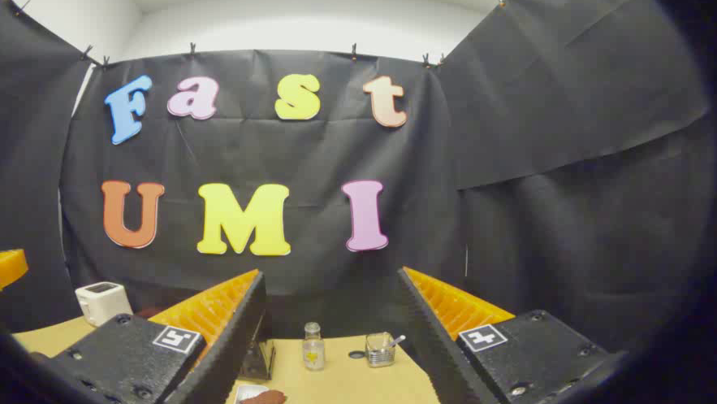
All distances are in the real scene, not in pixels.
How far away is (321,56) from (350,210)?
839 mm

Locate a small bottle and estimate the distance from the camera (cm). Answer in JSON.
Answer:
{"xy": [313, 346], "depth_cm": 59.3}

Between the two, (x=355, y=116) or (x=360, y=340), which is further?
(x=355, y=116)

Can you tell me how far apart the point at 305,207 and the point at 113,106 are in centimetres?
106.6

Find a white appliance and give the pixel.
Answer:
[103,301]

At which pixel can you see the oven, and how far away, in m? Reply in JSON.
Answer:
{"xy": [256, 361], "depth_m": 0.482}

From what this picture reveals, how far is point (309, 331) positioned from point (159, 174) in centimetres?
85.0

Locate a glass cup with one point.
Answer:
(380, 349)

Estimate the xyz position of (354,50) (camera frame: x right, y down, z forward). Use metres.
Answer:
(0.003, -0.852, 1.107)

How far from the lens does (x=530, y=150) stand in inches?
27.71

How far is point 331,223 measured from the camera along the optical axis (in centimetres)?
98.1

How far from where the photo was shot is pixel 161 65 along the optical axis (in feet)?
2.651

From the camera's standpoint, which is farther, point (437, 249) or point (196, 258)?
point (437, 249)

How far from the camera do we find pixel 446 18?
1641 mm

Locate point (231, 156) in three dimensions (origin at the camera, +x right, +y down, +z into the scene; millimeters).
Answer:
(-496, -194, 918)

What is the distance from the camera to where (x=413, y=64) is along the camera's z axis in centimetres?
115.7

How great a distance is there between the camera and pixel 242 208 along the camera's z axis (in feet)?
2.984

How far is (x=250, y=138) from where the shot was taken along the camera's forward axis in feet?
3.112

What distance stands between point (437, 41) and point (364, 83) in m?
1.010

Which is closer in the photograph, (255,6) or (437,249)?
(437,249)

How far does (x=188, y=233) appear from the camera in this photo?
2.699 ft
